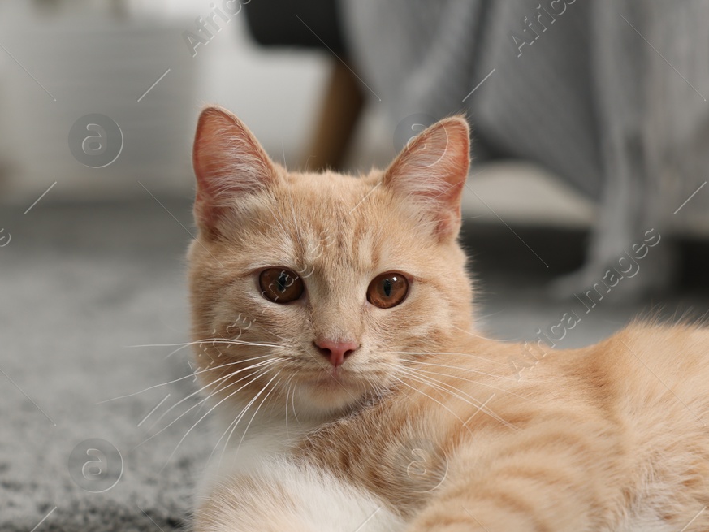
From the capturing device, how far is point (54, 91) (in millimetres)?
4291

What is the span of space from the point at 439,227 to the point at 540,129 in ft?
4.45

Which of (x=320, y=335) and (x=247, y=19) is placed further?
(x=247, y=19)

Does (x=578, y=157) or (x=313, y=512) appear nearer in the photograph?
(x=313, y=512)

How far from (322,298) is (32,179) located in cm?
366

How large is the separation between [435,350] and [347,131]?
2373 millimetres

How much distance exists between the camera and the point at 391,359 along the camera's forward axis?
3.84 ft

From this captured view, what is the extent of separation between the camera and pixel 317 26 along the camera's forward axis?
3.22 m

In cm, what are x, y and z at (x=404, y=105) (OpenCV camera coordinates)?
(12, -41, 277)

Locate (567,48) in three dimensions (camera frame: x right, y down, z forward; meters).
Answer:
(0.50, -0.51, 2.59)

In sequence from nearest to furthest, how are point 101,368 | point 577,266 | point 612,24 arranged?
1. point 101,368
2. point 612,24
3. point 577,266

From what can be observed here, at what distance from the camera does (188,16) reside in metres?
4.75

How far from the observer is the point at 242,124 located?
4.16 feet

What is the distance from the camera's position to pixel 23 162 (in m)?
4.46

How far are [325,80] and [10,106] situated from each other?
4.96ft

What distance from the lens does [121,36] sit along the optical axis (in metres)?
4.33

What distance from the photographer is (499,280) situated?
276cm

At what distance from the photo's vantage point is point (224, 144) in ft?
4.20

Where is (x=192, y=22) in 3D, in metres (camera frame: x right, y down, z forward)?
(-0.69, -1.03, 4.53)

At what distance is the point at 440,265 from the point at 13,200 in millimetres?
3340

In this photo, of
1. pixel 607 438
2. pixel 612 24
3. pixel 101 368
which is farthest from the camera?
pixel 612 24

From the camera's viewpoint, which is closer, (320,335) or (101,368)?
(320,335)

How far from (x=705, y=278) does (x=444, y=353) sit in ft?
6.04
